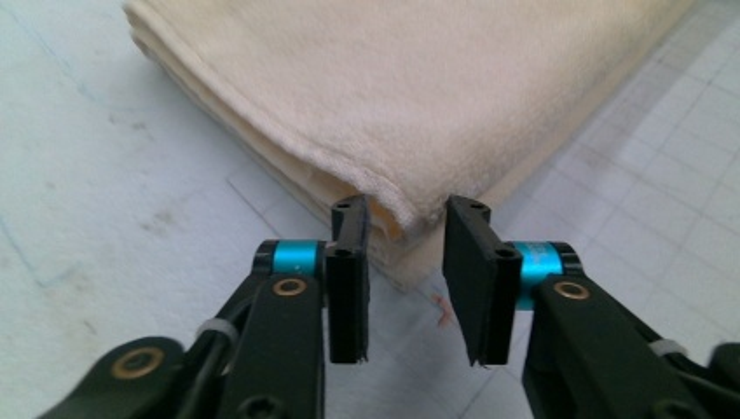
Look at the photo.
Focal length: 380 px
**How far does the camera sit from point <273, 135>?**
11.9 cm

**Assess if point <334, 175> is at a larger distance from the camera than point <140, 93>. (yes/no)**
No

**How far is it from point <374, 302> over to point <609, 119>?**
13.7 cm

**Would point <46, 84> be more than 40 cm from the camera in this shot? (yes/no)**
No

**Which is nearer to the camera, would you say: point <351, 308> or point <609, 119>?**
Point <351, 308>

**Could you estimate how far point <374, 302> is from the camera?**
12.6 cm

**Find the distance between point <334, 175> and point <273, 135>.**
2.7 cm

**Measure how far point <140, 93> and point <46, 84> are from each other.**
4.9 cm

